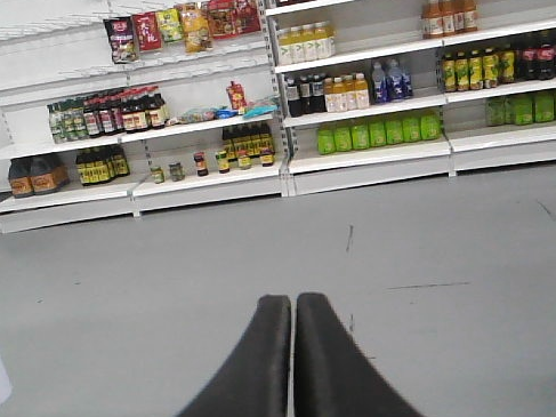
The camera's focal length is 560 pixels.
Tell me the distance from the viewpoint to the spot at pixel [515, 65]. In m, please. Roughly is fine.
3.0

what is distance of the spot at pixel [504, 130] to the camera
In m, please. Roughly is fine.
3.2

What depth does the camera see the spot at pixel [550, 135] at (m)? Roughly is fine.
2.9

distance from camera to the spot at pixel [365, 264] (m)? Roughly is fine.
2.3

How far away does the spot at pixel [268, 222] sit from the point where this was shot (m)? Roughly is fine.
2.9

Measured from the camera, is the spot at pixel [544, 51] farther than the spot at pixel [66, 227]? Write 1 for yes and 0 for no.
0

